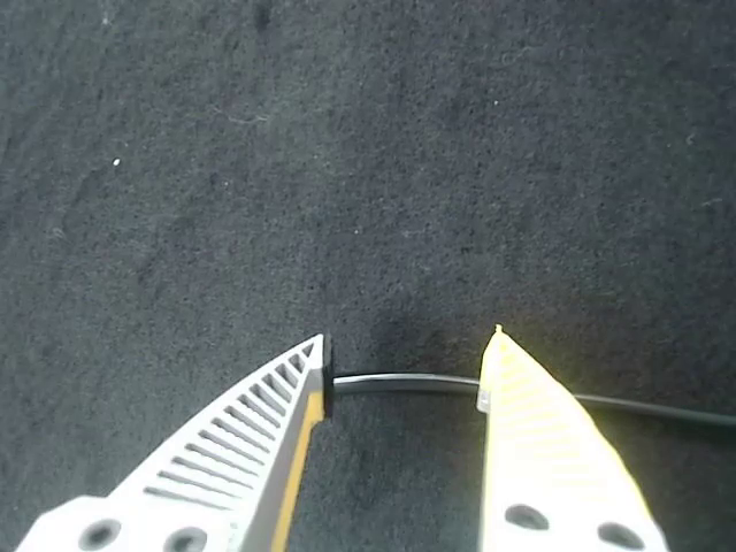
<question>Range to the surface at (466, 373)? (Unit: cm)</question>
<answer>13.5 cm</answer>
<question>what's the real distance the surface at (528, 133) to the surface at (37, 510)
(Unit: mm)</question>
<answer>185 mm</answer>
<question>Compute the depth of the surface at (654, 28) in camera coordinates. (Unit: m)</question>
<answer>0.127 m</answer>
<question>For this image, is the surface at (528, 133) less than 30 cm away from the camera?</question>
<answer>Yes</answer>
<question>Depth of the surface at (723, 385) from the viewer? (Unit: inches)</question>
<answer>4.7 in</answer>
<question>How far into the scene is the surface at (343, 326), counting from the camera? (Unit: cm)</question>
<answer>14.3 cm</answer>
